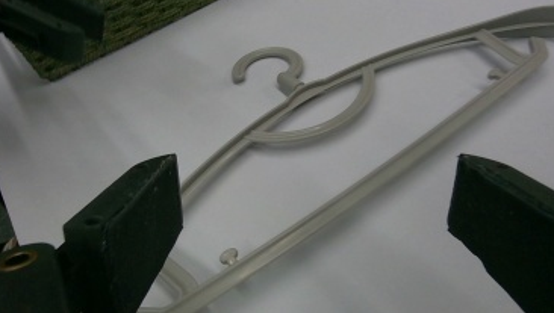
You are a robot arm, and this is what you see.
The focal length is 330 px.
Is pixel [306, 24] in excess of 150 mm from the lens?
Yes.
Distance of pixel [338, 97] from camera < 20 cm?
No.
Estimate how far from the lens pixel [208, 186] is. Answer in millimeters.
It's about 227 mm away.
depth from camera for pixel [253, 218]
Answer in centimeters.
Estimated at 20.6 cm.
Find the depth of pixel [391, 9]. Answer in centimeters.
Its depth is about 33.4 cm.
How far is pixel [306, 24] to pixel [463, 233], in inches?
About 11.6 in apart.
